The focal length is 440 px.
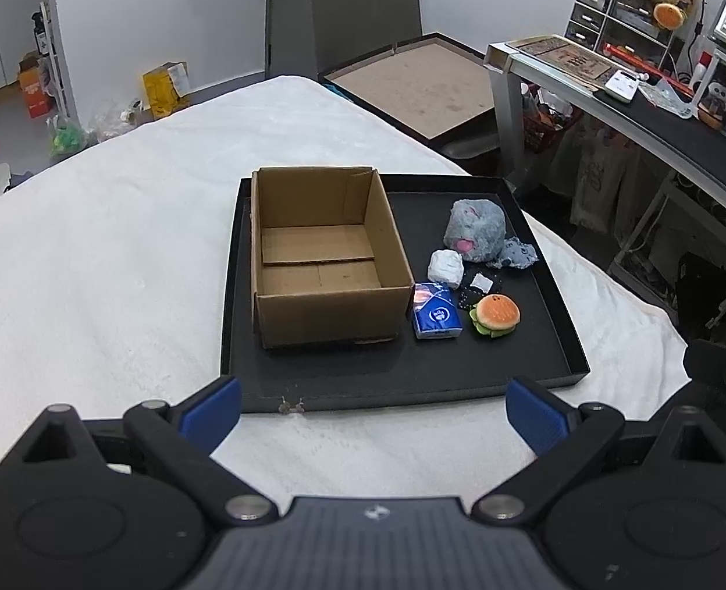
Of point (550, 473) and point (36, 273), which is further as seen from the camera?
point (36, 273)

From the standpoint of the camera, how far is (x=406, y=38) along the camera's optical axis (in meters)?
1.056

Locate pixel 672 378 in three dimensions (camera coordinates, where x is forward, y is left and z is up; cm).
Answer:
(46.1, -40.9, -11.6)

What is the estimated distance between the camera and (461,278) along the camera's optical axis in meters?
0.532

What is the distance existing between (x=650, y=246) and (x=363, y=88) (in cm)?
75.6

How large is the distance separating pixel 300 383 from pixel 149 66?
1.541 metres

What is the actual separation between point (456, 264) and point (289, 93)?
552 mm

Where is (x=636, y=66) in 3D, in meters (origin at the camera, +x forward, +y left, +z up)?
(0.620, -0.523, 0.432)

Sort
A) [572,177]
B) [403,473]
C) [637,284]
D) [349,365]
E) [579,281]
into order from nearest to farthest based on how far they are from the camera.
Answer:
[403,473]
[349,365]
[579,281]
[637,284]
[572,177]

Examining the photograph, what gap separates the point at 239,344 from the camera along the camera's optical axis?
45.0cm

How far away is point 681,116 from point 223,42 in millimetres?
1672

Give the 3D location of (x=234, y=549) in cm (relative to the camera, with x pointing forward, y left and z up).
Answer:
(5.0, 1.8, -3.5)

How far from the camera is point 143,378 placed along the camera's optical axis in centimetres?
41.3

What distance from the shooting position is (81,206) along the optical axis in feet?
1.889

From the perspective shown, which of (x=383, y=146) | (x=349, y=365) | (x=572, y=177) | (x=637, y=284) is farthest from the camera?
(x=572, y=177)

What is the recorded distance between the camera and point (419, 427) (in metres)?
0.416

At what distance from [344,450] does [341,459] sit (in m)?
0.011

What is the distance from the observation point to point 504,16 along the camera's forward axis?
0.889 m

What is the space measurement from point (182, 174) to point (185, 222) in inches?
4.85

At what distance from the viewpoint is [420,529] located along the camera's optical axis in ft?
0.183

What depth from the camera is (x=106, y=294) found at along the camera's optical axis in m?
0.476

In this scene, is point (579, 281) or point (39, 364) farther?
point (579, 281)

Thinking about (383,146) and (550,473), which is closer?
(550,473)
